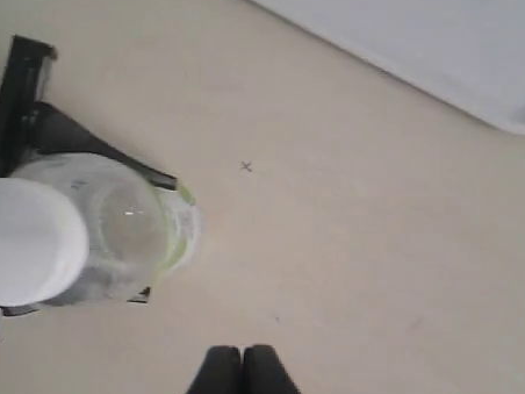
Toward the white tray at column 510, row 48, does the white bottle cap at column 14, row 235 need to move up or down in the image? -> Up.
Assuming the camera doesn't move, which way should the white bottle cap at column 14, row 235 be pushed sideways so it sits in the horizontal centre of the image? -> Right.
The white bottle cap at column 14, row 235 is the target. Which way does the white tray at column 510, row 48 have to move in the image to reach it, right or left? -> Left.
